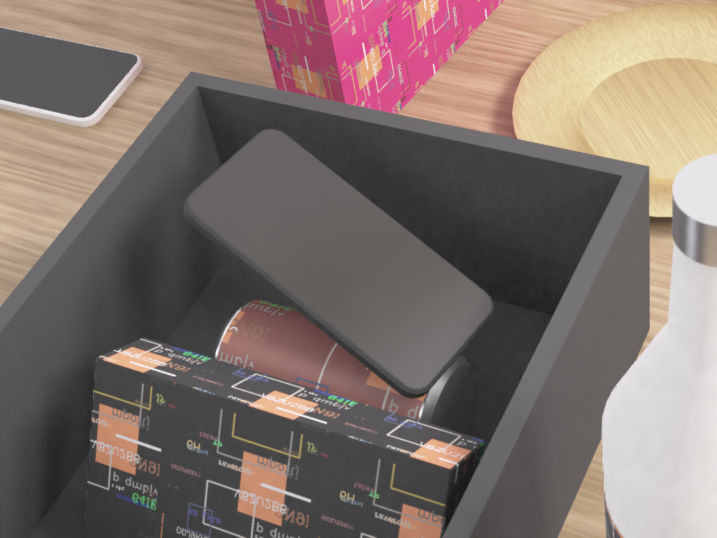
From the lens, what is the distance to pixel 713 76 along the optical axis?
880 millimetres

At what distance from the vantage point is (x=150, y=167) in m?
0.742

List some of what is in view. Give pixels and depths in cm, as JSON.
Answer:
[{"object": "phone", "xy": [340, 262], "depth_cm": 67.8}]

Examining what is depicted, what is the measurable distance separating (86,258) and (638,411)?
1.113 ft

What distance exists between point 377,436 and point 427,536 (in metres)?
0.048

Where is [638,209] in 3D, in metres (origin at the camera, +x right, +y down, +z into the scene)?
(0.133, -0.028, 0.670)

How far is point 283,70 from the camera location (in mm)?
867

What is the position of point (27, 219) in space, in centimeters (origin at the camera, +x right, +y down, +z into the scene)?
(-21.0, -3.1, 89.3)

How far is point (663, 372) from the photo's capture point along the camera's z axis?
0.452 m

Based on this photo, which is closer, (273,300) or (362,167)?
(362,167)

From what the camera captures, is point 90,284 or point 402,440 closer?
point 402,440

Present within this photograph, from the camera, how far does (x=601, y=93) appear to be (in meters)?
0.885

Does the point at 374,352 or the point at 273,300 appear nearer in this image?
the point at 374,352

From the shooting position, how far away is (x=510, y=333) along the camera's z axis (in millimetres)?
766

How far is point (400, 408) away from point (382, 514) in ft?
0.231

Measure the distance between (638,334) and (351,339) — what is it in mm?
167

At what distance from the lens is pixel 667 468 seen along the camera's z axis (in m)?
0.460

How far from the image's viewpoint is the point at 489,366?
75.3cm
